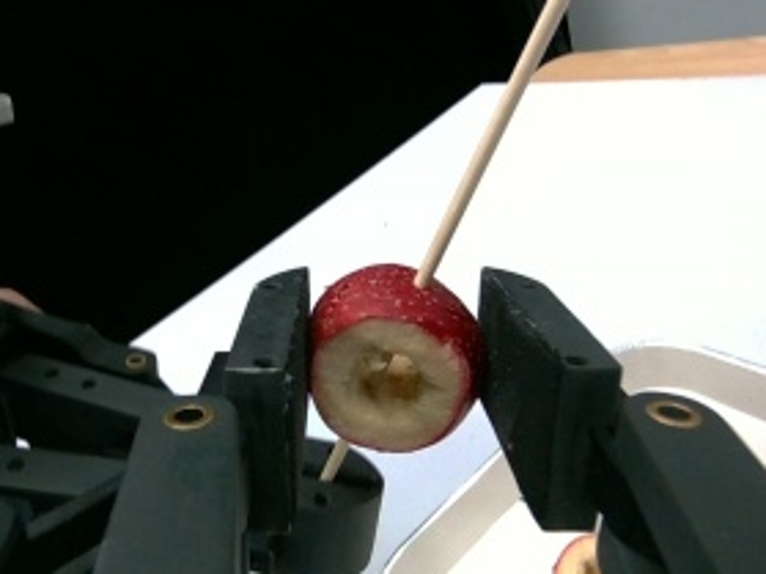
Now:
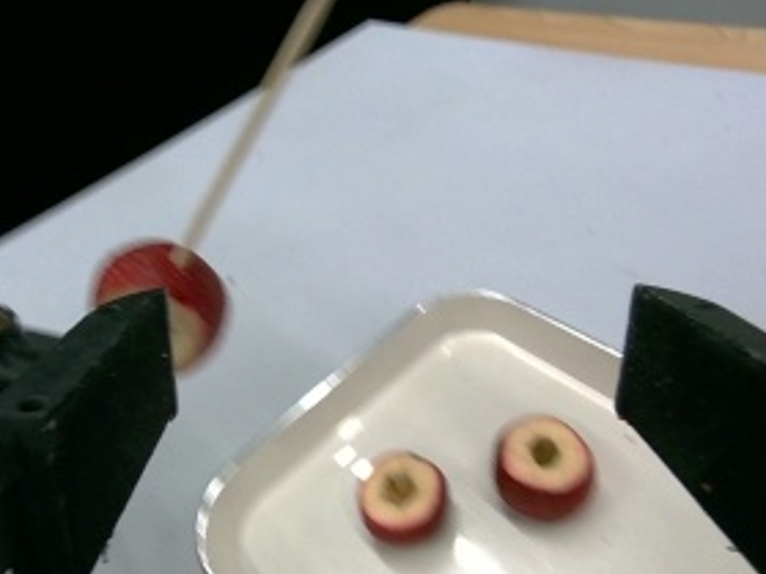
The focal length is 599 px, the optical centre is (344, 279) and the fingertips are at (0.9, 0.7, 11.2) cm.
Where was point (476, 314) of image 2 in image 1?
[656, 365]
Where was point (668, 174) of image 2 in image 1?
out of view
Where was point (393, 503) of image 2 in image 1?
out of view
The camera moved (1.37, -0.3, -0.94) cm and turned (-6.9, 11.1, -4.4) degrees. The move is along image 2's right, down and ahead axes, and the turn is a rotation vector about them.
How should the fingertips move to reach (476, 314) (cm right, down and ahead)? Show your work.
Match in image 1: (656, 365)
Lens distortion: small
With the camera's turn undone = (656, 365) rotated by (6.9, -11.1, 4.4) degrees = (514, 306)
Parallax in x = 514 - 476 = 38 px
Pixels from centre = 514 - 344 = 170 px
Depth = (focal length * move right - pixels from centre * move ahead) / parallax = (599 * 1.37 - 170 * (-0.94)) / 38 = (820.63 - (-159.8)) / 38 = 980.43 / 38 = 25.8 cm
Right of the camera = (x - centre x) * depth / focal length = (476 - 344) * 25.8 / 599 = 5.7 cm
Down from the camera = (y - centre y) * depth / focal length = (314 - 279) * 25.8 / 599 = 1.5 cm
Offset = (right, down, depth) - fingertips = (5.7, 1.5, 25.8) - (0.9, 0.7, 11.2) = (4.8, 0.8, 14.6) cm
Would the fingertips close on that exact spot? no
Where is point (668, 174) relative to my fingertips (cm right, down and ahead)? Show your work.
Match in image 1: out of view, so can't triangulate
Depth by eye ~ 29.5 cm
Right of the camera = (x - centre x) * depth / focal length = (668 - 344) * 29.5 / 599 = 16.0 cm
Down from the camera = (y - centre y) * depth / focal length = (174 - 279) * 29.5 / 599 = -5.2 cm
Offset = (right, down, depth) - fingertips = (16.0, -5.2, 29.5) - (0.9, 0.7, 11.2) = (15.1, -5.9, 18.3) cm
Would the fingertips close on that exact spot? no
